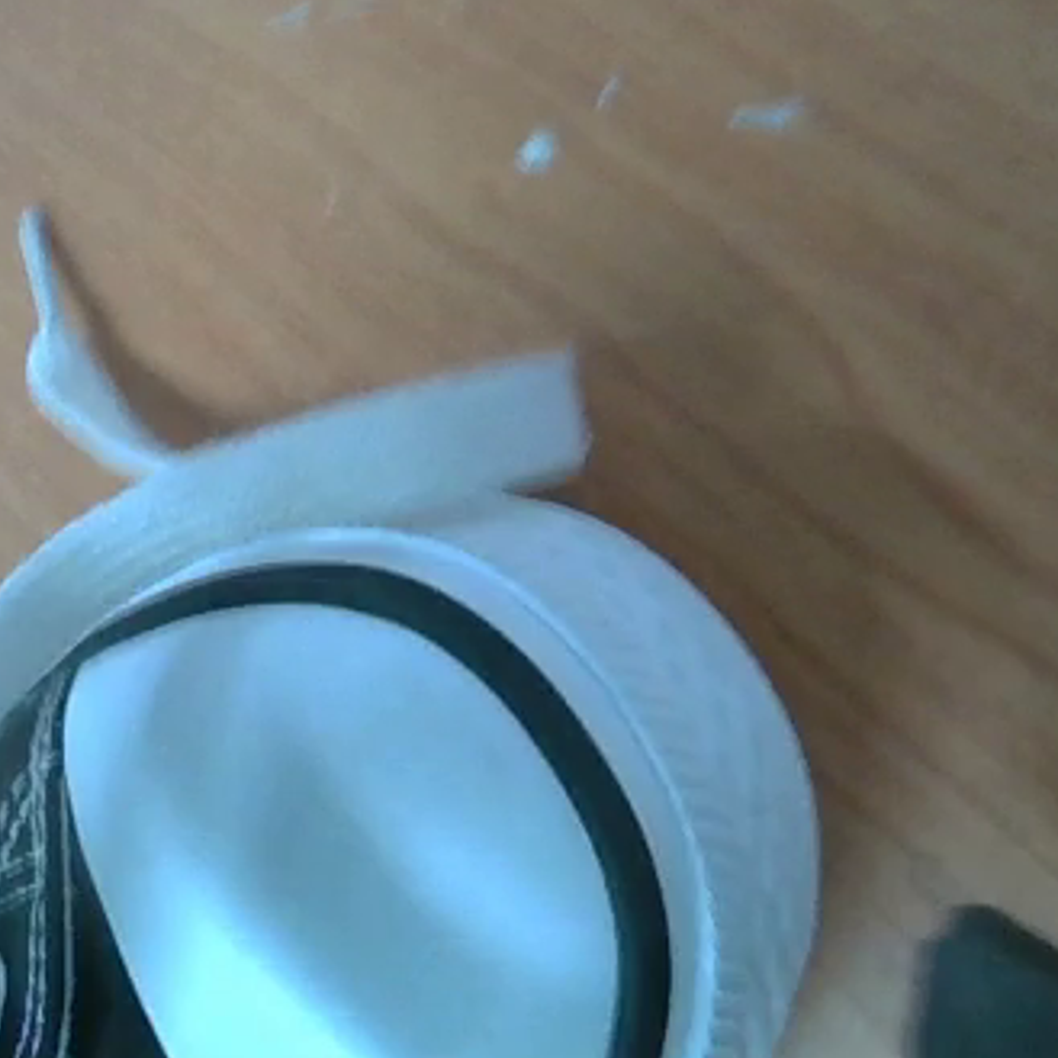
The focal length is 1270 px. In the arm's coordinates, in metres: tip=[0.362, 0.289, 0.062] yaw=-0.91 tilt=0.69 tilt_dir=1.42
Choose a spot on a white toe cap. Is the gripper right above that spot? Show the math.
White toe cap: pixel (393, 882)
Going straight down, the gripper lands at: (404, 955)
Error right in the image ≈ -0.001 m
Error up in the image ≈ 0.005 m
Image right, in the arm's axes = (cos(yaw), sin(yaw)) = (cos(-0.91), sin(-0.91)) = (0.614, -0.790)
Image up, in the arm's axes = (-sin(yaw), cos(yaw)) = (0.790, 0.614)
Move = error right × image right + error up × image up = -0.001 × (0.614, -0.790) + 0.005 × (0.790, 0.614) = (0.003, 0.004) m
Goal = tip + move = (0.362, 0.289) + (0.003, 0.004) = (0.365, 0.293) m
Length of the move = √(0.003² + 0.004²) = 0.005 m
Lined up (within 0.02 m)? 0.005 < 0.02, so yes
